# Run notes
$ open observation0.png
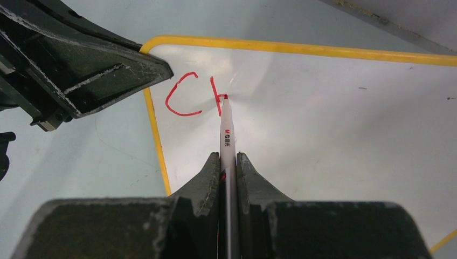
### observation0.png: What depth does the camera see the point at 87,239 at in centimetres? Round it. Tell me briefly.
About 3 centimetres.

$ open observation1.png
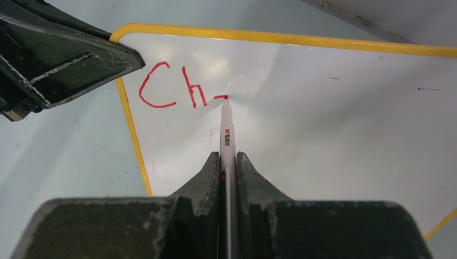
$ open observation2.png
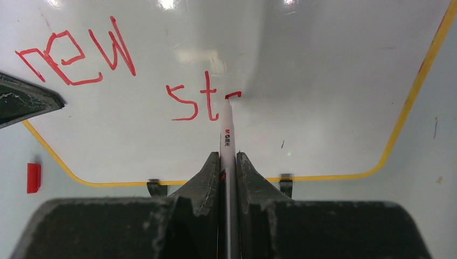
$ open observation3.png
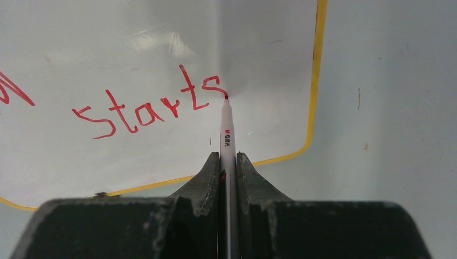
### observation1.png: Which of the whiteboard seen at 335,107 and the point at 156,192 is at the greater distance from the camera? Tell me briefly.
The point at 156,192 is more distant.

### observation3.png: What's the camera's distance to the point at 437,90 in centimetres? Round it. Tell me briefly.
It's roughly 27 centimetres from the lens.

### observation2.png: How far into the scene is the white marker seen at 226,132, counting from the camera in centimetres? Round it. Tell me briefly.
About 15 centimetres from the camera.

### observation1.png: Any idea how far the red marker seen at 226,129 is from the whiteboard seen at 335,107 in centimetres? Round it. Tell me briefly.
The distance is about 10 centimetres.

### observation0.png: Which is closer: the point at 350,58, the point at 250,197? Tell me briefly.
I'd say the point at 250,197.

